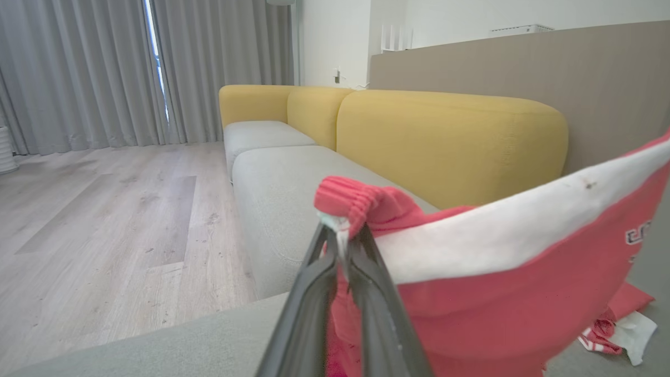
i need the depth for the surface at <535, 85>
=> 0.877 metres
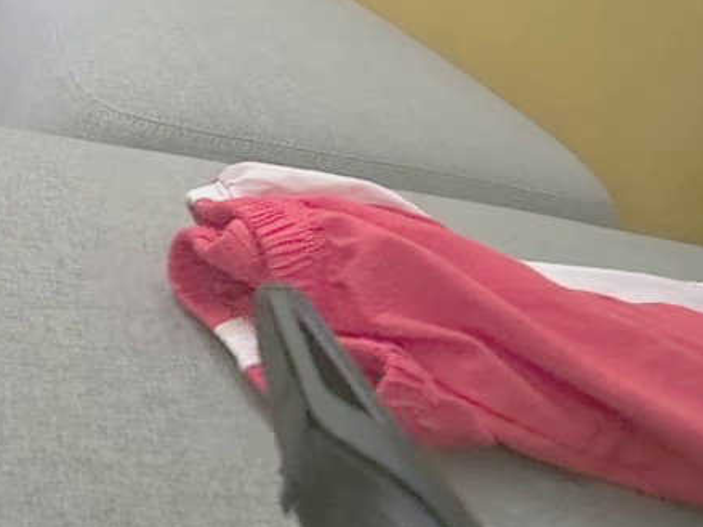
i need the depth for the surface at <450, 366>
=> 0.272 metres
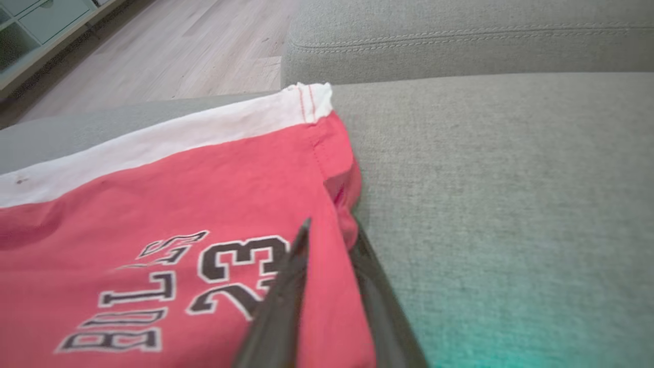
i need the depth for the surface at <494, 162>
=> 0.107 metres
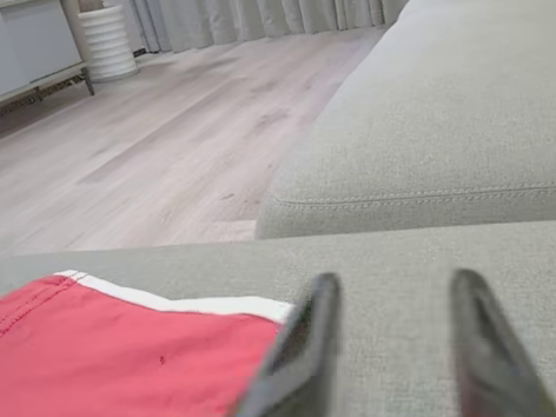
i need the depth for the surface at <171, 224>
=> 1.437 metres
